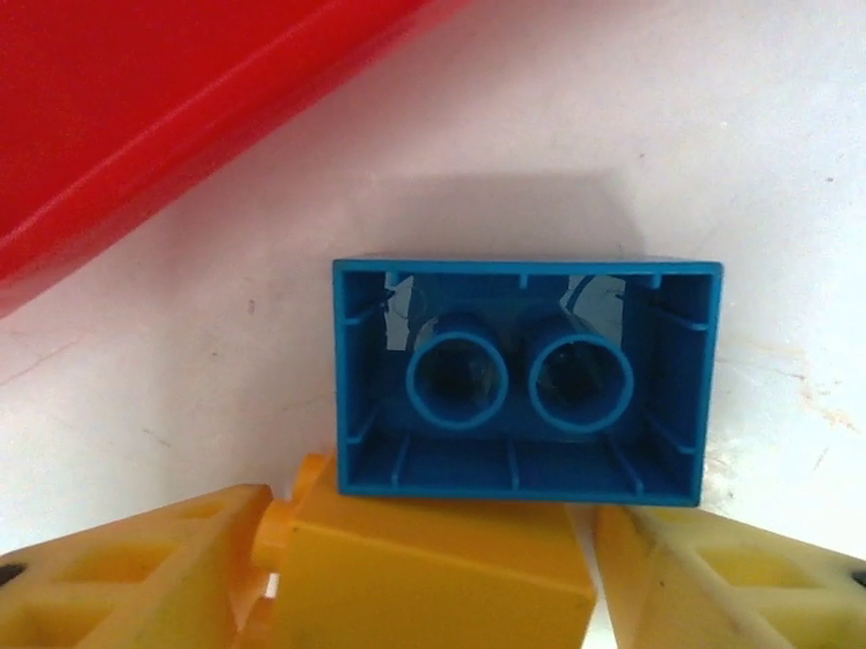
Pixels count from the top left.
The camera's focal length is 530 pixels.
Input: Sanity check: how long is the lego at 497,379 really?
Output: Around 4.7 centimetres
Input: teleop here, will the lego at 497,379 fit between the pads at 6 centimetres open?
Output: Yes
